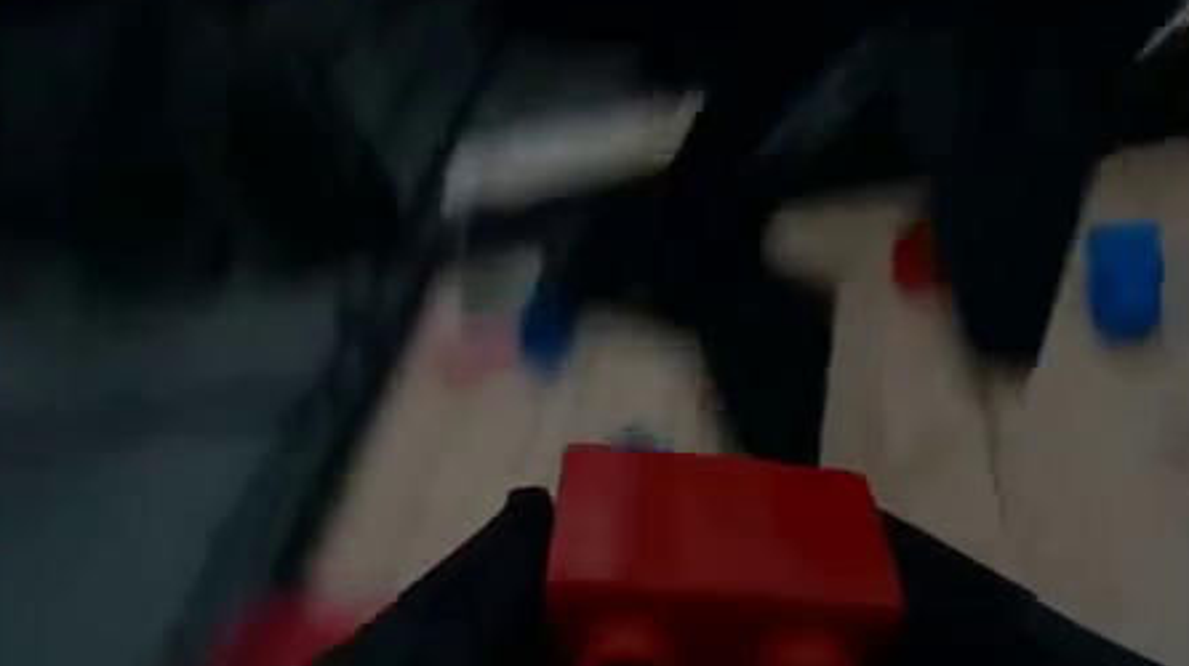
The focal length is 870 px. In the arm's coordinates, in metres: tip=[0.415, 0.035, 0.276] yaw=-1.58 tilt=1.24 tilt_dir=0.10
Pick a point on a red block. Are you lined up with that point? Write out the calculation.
Red block: pixel (721, 619)
Where the gripper would land, going straight down: below the image
Gap right in the image ≈ 0.005 m
Gap up in the image ≈ -0.025 m (measured parallel to the ground, though from here the point appears above the landing spot)
Image right, in the arm's axes = (cos(yaw), sin(yaw)) = (cos(-1.58), sin(-1.58)) = (-0.009, -1.000)
Image up, in the arm's axes = (-sin(yaw), cos(yaw)) = (1.000, -0.009)
Move = gap right × image right + gap up × image up = 0.005 × (-0.009, -1.000) + (-0.025) × (1.000, -0.009) = (-0.025, -0.005) m
New position = tip + move = (0.415, 0.035) + (-0.025, -0.005) = (0.390, 0.030) m
Length of the move = √((-0.025)² + (-0.005)²) = 0.025 m
Lined up (within 0.02 m)? 0.025 ≥ 0.02, so no
